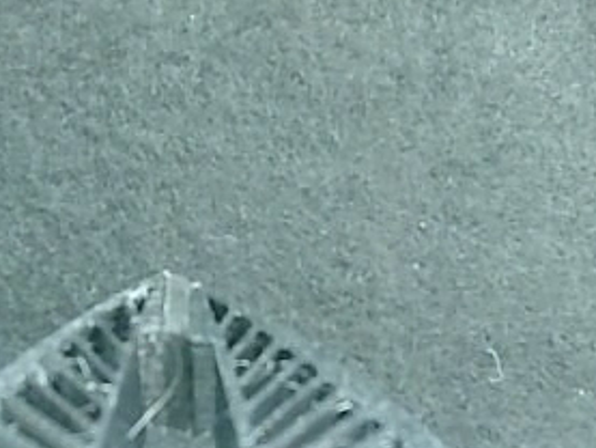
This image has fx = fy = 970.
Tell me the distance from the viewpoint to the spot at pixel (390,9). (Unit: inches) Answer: 6.4 in
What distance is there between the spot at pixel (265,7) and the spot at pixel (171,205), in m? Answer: 0.037 m
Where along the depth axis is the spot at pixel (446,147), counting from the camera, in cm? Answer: 16.0 cm
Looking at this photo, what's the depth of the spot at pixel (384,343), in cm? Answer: 15.4 cm
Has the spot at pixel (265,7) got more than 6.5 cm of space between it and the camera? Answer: yes
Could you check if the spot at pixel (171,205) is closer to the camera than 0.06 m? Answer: no
